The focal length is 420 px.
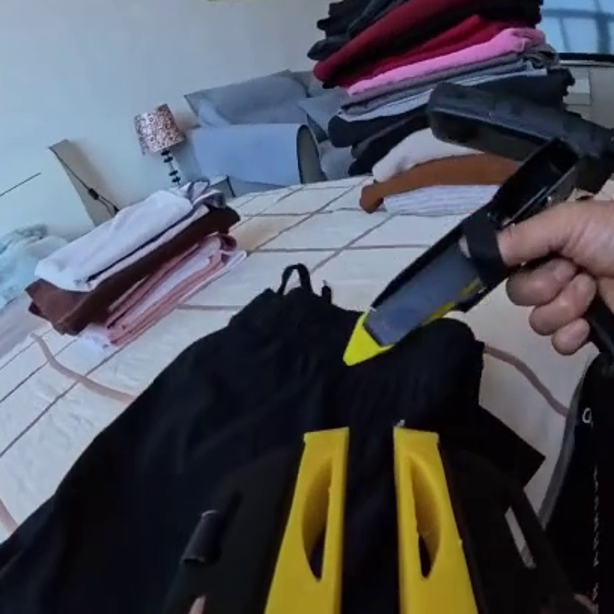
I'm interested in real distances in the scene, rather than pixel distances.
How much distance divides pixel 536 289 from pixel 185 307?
534mm

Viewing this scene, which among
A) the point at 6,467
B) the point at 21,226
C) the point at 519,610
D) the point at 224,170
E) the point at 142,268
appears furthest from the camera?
the point at 224,170

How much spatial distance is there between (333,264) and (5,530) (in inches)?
20.31

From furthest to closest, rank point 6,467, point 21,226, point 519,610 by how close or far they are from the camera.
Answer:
point 21,226, point 6,467, point 519,610

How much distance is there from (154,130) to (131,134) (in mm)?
187

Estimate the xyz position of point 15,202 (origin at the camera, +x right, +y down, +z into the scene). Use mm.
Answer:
(-1473, -631, 1928)

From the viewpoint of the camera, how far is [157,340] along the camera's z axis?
564 millimetres

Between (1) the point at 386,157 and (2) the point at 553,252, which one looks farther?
(1) the point at 386,157

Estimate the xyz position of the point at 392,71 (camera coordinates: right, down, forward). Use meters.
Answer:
(0.113, -0.358, 0.594)

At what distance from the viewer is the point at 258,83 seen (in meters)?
2.745

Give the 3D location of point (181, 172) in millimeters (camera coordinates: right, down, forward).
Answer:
(-766, -854, 2578)

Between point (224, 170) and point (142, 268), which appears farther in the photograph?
point (224, 170)

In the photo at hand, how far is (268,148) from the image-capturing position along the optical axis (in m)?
2.137

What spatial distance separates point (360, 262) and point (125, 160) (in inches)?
89.11

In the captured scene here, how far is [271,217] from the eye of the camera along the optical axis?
961 millimetres

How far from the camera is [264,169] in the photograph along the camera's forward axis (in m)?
2.238

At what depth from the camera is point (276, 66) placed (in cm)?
308.6

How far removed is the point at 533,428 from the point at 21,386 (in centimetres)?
75.1

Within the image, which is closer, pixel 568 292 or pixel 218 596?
pixel 218 596

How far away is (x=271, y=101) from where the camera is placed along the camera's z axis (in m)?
2.744

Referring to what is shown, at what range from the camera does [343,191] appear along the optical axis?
3.256 feet

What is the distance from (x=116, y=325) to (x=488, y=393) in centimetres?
50.7

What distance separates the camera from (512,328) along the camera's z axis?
1.237 ft
